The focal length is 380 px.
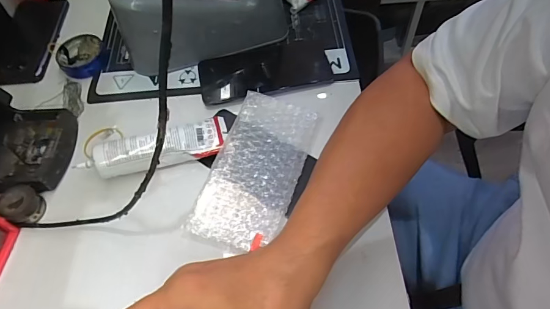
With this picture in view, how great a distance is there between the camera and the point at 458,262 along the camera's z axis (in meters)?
0.496

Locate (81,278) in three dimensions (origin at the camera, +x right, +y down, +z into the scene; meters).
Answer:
(-0.182, 0.117, 0.361)

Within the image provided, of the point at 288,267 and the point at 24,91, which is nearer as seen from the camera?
the point at 288,267

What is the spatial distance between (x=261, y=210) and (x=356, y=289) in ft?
0.372

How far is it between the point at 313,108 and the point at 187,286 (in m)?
0.262

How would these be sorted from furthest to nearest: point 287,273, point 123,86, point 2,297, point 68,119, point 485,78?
point 123,86, point 68,119, point 2,297, point 485,78, point 287,273

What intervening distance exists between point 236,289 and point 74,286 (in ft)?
0.671

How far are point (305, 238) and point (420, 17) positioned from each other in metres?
1.346

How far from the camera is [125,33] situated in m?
0.456

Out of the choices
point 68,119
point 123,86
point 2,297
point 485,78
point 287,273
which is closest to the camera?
point 287,273

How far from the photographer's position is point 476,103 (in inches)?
12.77

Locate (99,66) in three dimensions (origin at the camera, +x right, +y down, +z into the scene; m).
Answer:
(-0.229, -0.115, 0.499)

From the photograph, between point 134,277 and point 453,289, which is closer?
point 134,277

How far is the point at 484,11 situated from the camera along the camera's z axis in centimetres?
32.1

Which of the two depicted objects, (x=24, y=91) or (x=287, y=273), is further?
(x=24, y=91)

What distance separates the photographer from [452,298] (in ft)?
1.544

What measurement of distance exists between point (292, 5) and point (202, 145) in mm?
260

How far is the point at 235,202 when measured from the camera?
37.7cm

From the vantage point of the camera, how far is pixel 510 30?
11.14 inches

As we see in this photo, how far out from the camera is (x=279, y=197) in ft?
1.268

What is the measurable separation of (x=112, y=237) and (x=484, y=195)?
1.576ft

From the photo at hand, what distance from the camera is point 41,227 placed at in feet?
1.262

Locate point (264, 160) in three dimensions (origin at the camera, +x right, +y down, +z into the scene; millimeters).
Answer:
(-11, 7, 397)
